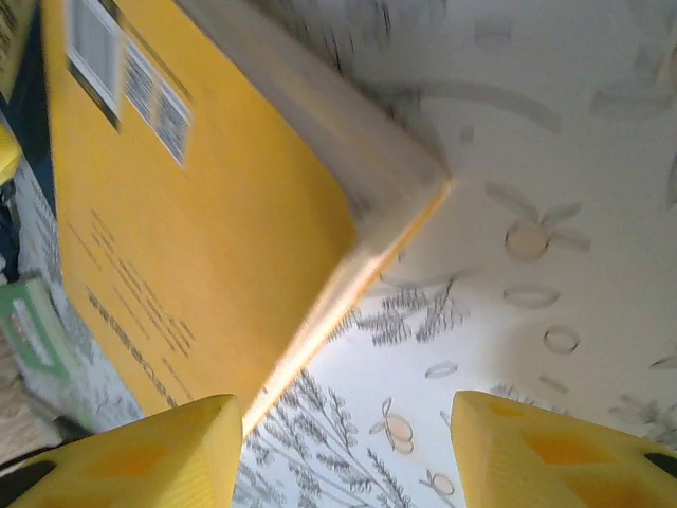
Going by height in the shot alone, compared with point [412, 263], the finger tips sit lower.
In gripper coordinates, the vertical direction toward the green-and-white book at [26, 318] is down.
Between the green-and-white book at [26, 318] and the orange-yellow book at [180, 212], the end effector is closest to the orange-yellow book.
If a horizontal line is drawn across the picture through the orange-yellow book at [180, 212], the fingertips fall below it.
